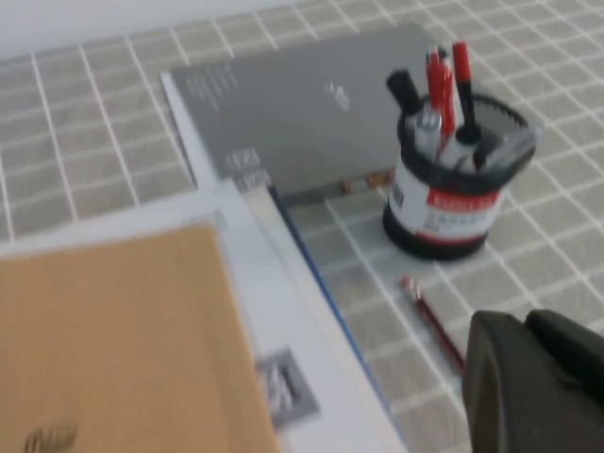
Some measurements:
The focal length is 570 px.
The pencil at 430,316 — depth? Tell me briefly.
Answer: 39.9 cm from the camera.
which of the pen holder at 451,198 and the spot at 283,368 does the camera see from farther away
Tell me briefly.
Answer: The farther one is the pen holder at 451,198.
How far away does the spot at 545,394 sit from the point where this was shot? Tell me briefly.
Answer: Estimated at 7.9 cm.
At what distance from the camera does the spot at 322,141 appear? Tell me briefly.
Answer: Depth: 51.5 cm.
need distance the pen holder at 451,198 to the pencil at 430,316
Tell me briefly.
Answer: Somewhere around 8.4 cm.
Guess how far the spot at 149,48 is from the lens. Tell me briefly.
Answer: 61.0 cm or so.
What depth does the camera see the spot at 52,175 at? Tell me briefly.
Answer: Looks like 48.5 cm.
